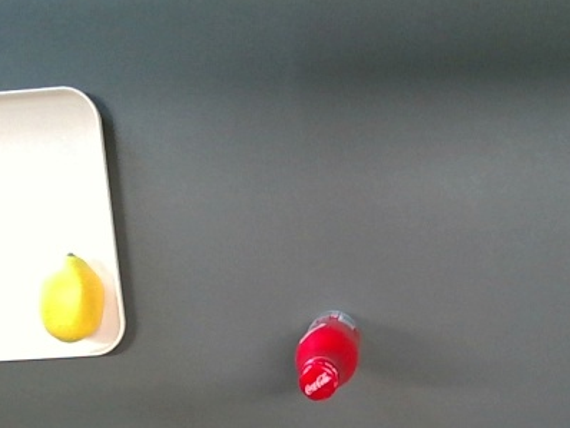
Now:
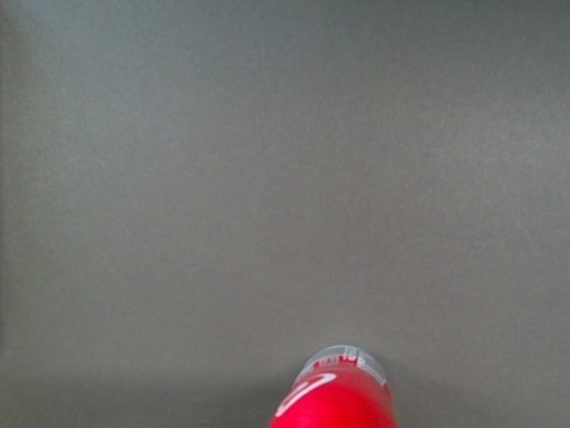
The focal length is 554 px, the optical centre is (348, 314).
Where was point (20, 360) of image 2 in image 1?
[152, 335]
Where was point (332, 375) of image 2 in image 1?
[324, 324]
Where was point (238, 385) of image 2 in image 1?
[275, 338]
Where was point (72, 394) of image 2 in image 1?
[183, 352]
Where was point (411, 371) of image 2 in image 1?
[371, 320]
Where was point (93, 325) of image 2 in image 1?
[191, 312]
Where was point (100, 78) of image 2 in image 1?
[181, 174]
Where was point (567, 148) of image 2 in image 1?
[445, 188]
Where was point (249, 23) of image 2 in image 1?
[261, 136]
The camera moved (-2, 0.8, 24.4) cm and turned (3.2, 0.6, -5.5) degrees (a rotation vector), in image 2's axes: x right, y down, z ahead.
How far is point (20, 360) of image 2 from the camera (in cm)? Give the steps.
Same point in image 1: (152, 335)
Lens distortion: small
With the camera's turn undone = (152, 335) rotated by (-3.2, -0.6, 5.5) degrees = (142, 347)
Disparity in x = 142 − 20 = 122 px
Pixels from centre = 142 − 348 = -206 px
Depth = (focal length × move right − pixels from centre × move ahead) / disparity = (554 × (-2) − (-206) × 24.4) / 122 = (-1108 − (-5026.4)) / 122 = 3918.4 / 122 = 32.1 cm
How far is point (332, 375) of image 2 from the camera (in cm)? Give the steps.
Same point in image 1: (324, 324)
Lens distortion: small
With the camera's turn undone = (324, 324) rotated by (-3.2, -0.6, 5.5) degrees = (316, 352)
Disparity in y = 352 − 375 = -23 px
Pixels from centre = 352 − 314 = 38 px
Depth = (focal length × move down − pixels from centre × move ahead) / disparity = (554 × 0.8 − 38 × 24.4) / (-23) = (443.2 − 927.2) / (-23) = -484 / (-23) = 21.0 cm
